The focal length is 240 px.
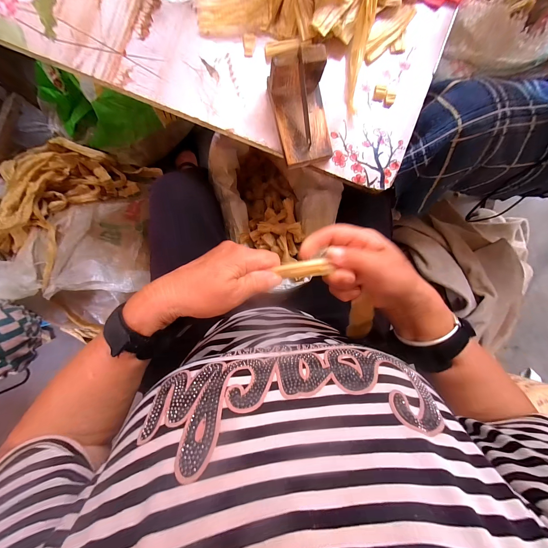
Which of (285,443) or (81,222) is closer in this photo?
(285,443)

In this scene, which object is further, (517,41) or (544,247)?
(544,247)

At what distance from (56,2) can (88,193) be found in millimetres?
418

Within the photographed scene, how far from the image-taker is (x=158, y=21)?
30.0 cm

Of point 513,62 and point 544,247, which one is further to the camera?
point 544,247

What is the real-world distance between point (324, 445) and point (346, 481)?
2.0 centimetres

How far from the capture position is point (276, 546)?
0.367 feet

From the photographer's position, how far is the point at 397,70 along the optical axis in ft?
1.078

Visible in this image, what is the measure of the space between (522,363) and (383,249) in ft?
3.314

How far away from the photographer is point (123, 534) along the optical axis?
123mm

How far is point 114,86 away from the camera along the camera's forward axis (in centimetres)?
30.1

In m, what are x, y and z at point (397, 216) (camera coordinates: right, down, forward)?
(0.285, -0.132, 0.563)

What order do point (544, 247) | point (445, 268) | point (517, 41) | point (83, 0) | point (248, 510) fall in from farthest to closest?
point (544, 247) → point (445, 268) → point (517, 41) → point (83, 0) → point (248, 510)

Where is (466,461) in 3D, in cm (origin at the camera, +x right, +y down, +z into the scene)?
(12.0, 11.7, 15.4)

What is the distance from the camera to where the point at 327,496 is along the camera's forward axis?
0.433 ft

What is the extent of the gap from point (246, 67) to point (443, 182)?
1.243 feet

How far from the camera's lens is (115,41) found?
297 mm

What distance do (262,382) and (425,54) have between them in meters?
0.459

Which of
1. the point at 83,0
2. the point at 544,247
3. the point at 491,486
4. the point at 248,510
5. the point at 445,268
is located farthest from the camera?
the point at 544,247

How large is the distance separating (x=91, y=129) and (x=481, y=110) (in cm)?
81.1

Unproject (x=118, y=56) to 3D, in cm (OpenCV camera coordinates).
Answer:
(-19.2, -26.9, 29.8)

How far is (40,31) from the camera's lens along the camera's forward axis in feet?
0.945

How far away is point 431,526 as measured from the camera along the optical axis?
121 mm
